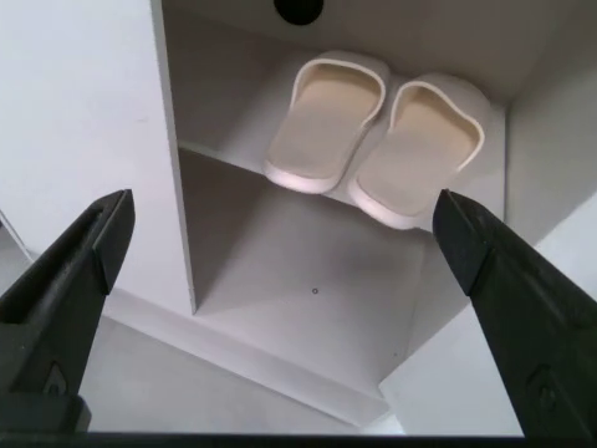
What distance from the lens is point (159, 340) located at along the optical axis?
24.32 inches

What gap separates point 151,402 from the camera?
0.57 meters

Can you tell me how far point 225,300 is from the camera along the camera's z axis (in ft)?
1.79

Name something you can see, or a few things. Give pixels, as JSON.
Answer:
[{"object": "bottom shelf", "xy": [299, 299]}]

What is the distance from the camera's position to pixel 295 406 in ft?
1.95

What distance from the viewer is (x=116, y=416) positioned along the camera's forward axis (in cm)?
56.0

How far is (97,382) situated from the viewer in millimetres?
587

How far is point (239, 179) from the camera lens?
666 mm

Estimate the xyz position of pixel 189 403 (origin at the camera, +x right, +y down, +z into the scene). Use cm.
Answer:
(-16.0, 26.3, 58.0)

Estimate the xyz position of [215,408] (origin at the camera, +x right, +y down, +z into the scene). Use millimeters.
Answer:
(-121, 270, 582)

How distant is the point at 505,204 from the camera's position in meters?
0.38

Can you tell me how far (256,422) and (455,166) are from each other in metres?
0.43
